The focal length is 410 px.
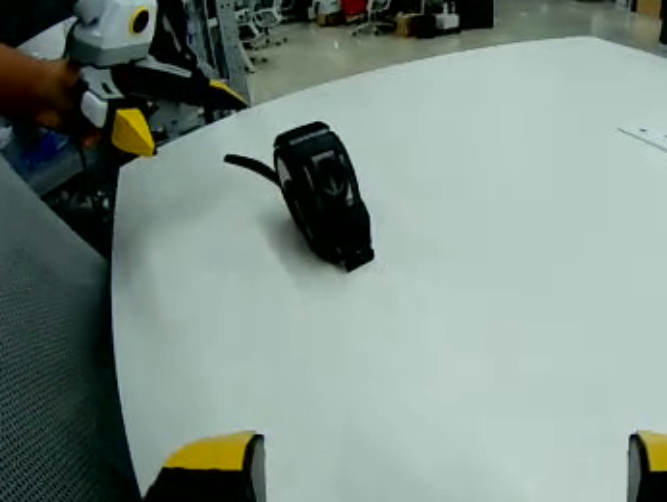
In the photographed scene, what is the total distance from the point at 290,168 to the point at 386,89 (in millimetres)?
384

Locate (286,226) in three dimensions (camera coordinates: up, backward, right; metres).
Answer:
(0.021, -0.355, -0.042)

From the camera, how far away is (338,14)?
17.320ft

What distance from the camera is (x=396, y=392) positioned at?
21.2cm

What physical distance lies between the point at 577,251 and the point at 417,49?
13.860ft

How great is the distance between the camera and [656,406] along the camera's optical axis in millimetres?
156

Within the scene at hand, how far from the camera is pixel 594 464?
14.8 centimetres

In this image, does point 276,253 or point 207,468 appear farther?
point 276,253

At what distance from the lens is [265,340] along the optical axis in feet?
0.856

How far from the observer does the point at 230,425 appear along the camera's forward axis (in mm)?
217

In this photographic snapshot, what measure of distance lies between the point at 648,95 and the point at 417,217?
1.703 ft

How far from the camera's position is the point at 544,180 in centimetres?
33.9

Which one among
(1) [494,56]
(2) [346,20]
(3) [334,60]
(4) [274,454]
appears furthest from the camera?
(2) [346,20]

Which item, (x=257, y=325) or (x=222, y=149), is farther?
(x=222, y=149)

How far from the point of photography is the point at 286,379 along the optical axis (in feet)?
0.768

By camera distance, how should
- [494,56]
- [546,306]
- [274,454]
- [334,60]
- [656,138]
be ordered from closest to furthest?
[274,454] < [546,306] < [656,138] < [494,56] < [334,60]

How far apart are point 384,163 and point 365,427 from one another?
0.284 meters

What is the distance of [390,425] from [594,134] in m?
0.414

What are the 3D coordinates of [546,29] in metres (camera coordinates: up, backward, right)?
(2.728, -3.907, 2.394)

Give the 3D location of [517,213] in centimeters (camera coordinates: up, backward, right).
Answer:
(3.1, -30.8, 14.9)

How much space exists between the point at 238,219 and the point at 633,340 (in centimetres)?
34.1

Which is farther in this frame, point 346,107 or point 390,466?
point 346,107

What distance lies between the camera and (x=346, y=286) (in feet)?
0.932
